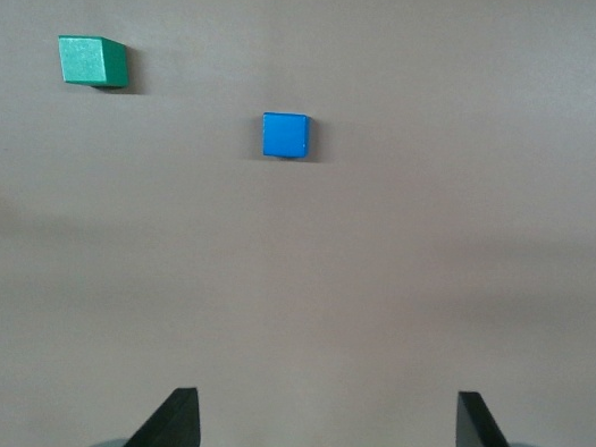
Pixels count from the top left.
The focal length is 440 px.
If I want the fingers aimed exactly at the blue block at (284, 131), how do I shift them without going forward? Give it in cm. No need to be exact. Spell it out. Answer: Eight centimetres left, then fifteen centimetres up
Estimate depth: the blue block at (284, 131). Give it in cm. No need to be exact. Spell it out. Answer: Fifty-one centimetres
